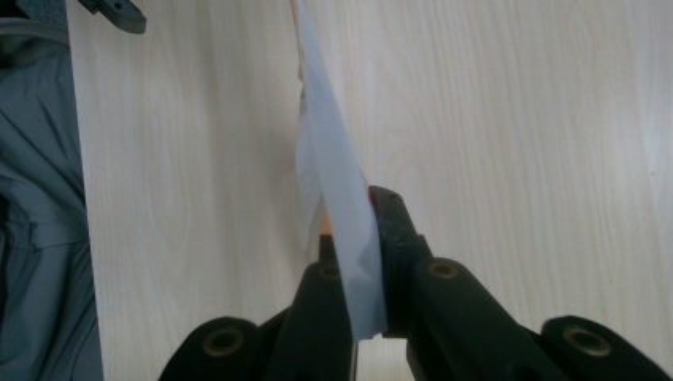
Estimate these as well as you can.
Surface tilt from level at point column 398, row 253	8 degrees
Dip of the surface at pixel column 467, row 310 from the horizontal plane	72 degrees
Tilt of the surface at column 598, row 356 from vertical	15 degrees
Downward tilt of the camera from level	85 degrees
